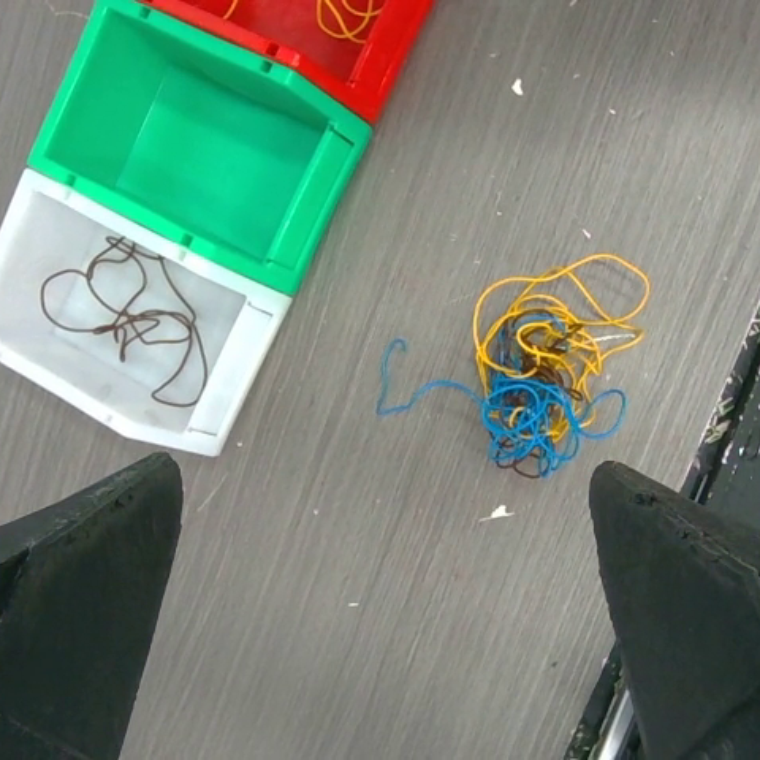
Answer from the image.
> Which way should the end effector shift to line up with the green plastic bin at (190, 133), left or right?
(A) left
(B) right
(A)
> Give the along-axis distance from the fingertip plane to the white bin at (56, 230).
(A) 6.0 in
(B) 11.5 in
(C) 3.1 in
(B)
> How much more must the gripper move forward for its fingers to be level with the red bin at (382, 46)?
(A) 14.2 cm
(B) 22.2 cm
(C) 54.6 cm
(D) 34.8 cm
(D)
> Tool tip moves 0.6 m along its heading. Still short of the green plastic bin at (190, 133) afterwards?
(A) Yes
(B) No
(B)
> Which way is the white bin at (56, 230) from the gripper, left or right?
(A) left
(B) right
(A)
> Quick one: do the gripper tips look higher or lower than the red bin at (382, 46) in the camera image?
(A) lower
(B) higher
(A)
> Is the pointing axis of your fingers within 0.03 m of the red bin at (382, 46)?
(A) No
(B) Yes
(A)
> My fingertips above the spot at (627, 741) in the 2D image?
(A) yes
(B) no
(A)
